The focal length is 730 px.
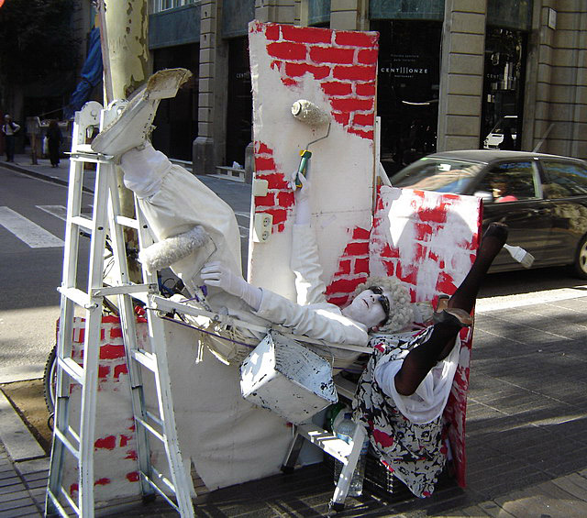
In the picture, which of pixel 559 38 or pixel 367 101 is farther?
pixel 559 38

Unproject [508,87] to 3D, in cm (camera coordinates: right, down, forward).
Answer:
(499, -398, 1695)

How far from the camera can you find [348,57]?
13.3 ft

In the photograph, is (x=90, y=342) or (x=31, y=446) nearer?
(x=90, y=342)

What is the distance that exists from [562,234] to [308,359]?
6290mm

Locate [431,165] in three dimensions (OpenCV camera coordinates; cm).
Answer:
(162, -110, 855)

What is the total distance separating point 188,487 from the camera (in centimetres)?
320

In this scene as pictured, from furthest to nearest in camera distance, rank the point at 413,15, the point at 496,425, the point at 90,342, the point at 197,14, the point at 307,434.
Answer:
the point at 197,14 → the point at 413,15 → the point at 496,425 → the point at 307,434 → the point at 90,342

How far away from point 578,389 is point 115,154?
3.70 meters

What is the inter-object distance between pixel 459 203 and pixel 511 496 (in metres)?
1.47

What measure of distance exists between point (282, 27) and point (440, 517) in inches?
100

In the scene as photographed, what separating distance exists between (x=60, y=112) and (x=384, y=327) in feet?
106

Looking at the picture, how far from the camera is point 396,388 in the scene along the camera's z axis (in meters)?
3.28

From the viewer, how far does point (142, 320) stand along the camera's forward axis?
344 centimetres

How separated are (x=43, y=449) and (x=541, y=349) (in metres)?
3.96

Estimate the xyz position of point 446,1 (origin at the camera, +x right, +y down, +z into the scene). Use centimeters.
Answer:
(321, -542, 1534)

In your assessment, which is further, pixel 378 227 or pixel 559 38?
pixel 559 38

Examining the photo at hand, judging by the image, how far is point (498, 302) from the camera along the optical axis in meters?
7.72

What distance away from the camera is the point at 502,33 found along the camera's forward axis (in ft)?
54.0

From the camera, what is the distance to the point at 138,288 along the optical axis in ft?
9.98

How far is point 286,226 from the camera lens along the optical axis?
155 inches

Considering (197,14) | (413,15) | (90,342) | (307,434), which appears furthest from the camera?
(197,14)

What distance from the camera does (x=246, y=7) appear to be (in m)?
19.5
